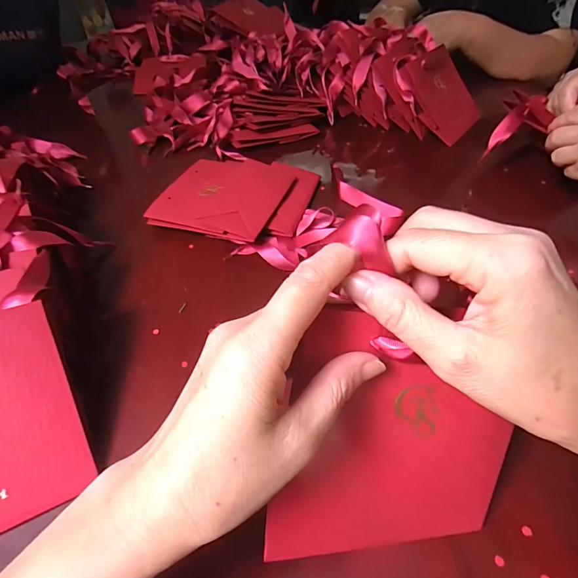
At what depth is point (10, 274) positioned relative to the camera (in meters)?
0.300

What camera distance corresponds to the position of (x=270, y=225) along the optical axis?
0.428 m

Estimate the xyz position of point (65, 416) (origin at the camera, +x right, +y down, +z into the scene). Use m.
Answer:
(-0.156, 0.089, 0.260)

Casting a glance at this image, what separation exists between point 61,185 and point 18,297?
0.871 ft

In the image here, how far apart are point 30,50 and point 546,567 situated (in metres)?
1.019

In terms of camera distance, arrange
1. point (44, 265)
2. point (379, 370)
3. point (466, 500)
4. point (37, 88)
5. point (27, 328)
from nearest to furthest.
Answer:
1. point (379, 370)
2. point (466, 500)
3. point (27, 328)
4. point (44, 265)
5. point (37, 88)

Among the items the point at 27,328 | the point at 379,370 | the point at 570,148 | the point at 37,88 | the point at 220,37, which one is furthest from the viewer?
the point at 220,37

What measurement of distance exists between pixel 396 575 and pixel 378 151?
23.92 inches

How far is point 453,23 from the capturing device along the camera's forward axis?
2.368 feet

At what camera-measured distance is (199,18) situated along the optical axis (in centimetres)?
86.2

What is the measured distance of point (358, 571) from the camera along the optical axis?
0.222 meters

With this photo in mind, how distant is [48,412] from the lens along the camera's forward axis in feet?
0.844

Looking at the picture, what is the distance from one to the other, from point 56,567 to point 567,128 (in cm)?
57.5

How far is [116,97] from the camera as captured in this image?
105.3 centimetres

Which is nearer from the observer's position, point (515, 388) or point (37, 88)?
point (515, 388)

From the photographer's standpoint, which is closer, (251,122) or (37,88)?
(251,122)

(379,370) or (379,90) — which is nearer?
(379,370)

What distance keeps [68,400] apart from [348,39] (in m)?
0.640

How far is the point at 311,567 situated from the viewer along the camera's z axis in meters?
0.225

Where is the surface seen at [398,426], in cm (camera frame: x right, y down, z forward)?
(5.7, 7.2, 19.4)

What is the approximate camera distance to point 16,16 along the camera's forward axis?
675 mm

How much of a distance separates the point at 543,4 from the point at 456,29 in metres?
0.217

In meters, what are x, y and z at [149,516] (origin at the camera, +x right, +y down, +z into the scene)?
(-0.050, 0.081, 0.133)
